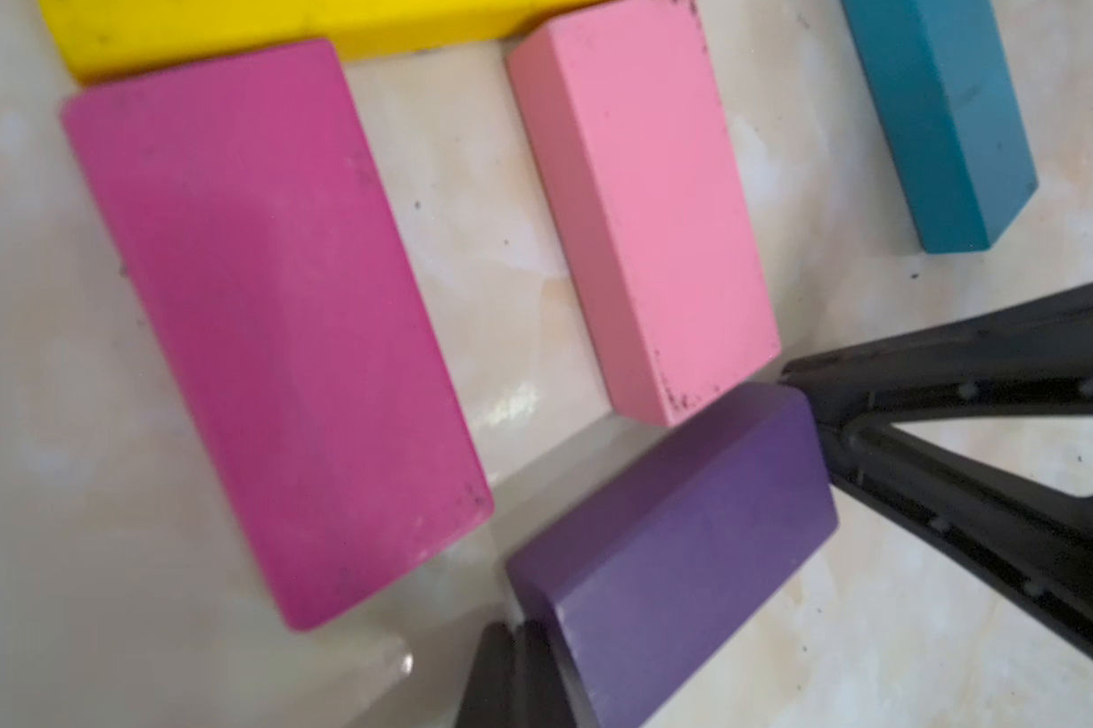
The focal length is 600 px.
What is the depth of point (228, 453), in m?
0.06
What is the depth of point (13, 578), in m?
0.07
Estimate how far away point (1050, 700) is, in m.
0.19
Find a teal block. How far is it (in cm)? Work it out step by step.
Pixel: (916, 29)
Endpoints: (856, 48), (993, 11)
Size in pixels = sqrt((993 - 856)^2 + (48 - 11)^2) = 142 px
Actual size ≈ 3.1 cm
Depth = focal length * actual size / size in pixels = 600 * 3.1 / 142 = 13.1 cm
